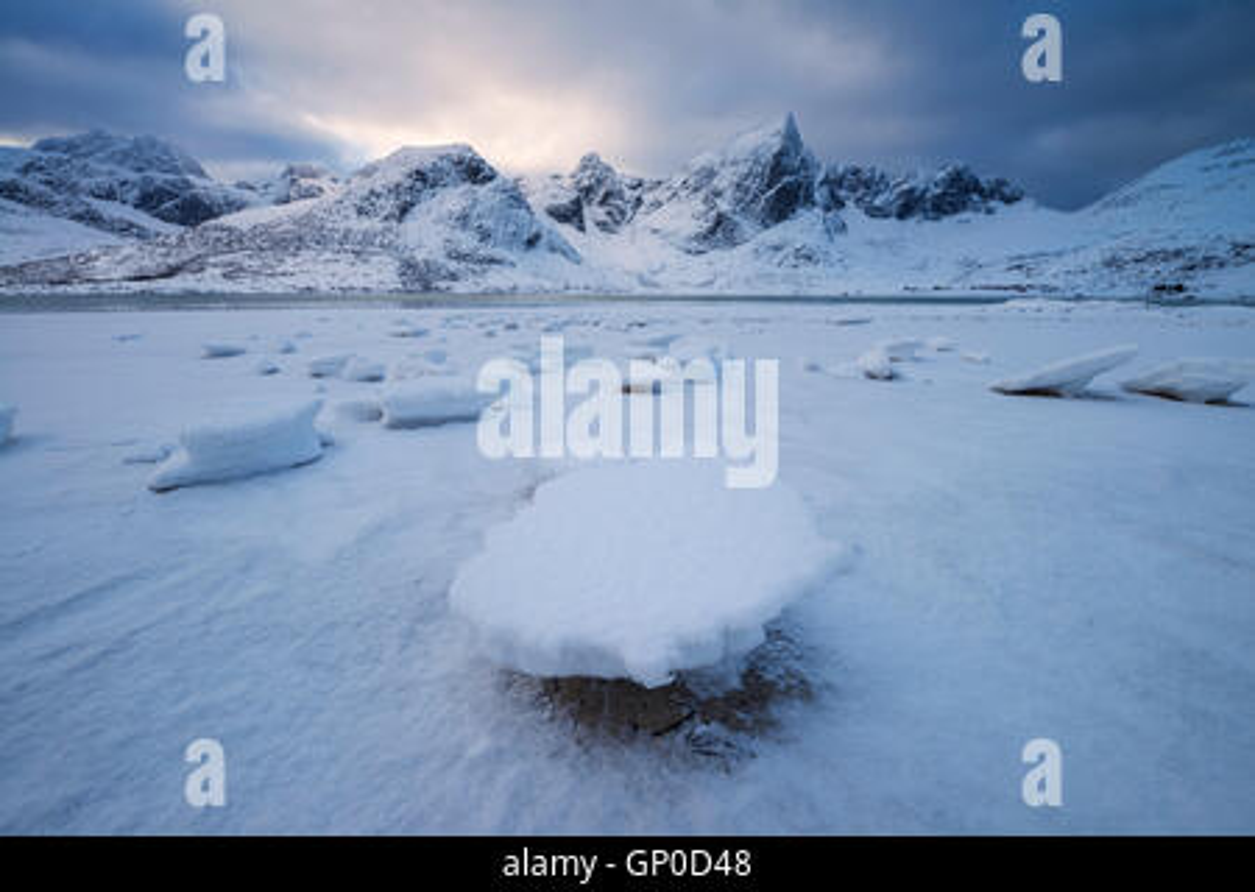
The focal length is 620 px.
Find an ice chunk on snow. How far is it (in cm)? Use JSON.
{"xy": [640, 572], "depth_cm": 160.8}
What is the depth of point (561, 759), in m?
1.58
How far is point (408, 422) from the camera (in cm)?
184.7
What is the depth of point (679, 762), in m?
1.58
